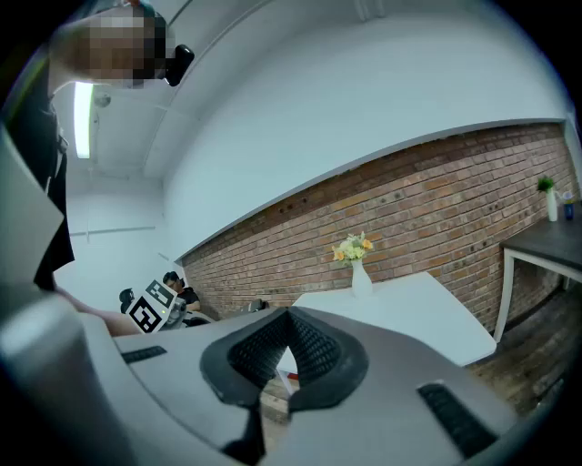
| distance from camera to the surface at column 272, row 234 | 101 centimeters. |
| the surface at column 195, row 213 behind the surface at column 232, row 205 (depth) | 27 centimeters. |
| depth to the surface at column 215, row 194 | 109 centimeters. |
